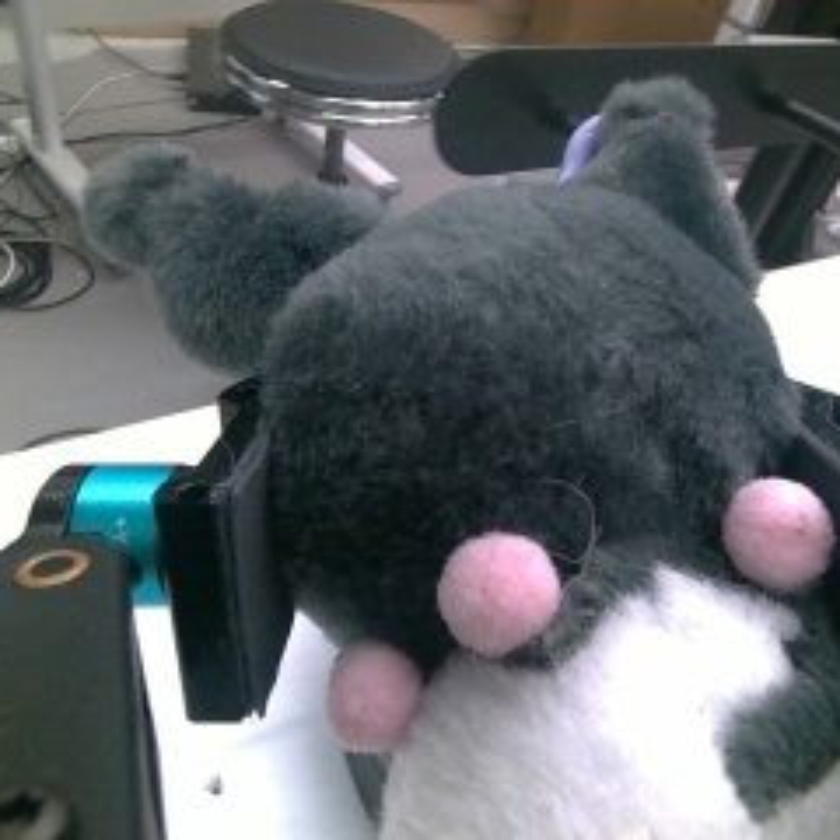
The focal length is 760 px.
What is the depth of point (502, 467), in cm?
8.1
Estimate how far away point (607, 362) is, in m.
0.08
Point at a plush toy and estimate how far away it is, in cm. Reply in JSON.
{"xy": [554, 551], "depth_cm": 7.9}
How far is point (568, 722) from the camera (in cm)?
6.9
